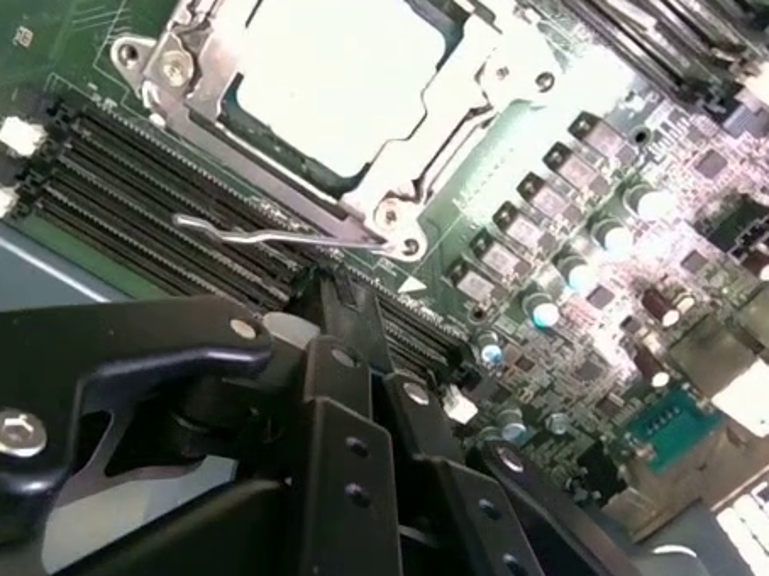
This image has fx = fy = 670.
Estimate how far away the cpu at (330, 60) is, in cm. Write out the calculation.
Real span ~ 4.8 cm
Opposite edges: (262, 9), (413, 123)
Span in pixels = sqrt((413 - 262)**2 + (123 - 9)**2) = 189 px
Depth = focal length * real span / span in pixels = 670 * 4.8 / 189 = 17.0 cm
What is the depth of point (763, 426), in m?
0.19
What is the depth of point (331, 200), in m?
0.19
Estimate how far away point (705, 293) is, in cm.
20.6
